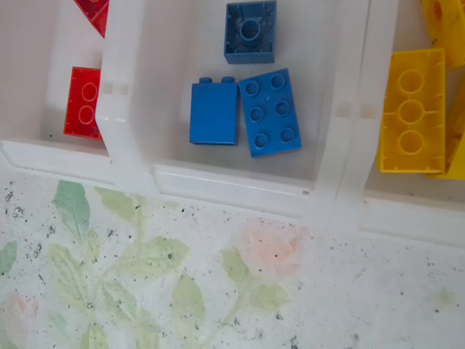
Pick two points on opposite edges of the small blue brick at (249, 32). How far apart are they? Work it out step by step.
Actual size ≈ 3.1 cm
Edges: (225, 32), (274, 32)
Apparent size = 274 - 225 = 49 px
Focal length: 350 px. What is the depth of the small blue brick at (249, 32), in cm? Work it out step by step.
Depth = focal length · actual size / apparent size = 350 · 3.1 / 49 = 22.1 cm
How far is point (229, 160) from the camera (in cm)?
24.7
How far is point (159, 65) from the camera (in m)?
0.214
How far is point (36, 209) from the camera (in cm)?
29.7
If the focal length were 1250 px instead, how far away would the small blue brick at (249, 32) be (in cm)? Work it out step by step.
Depth = focal length · actual size / apparent size = 1250 · 3.1 / 49 = 79.1 cm
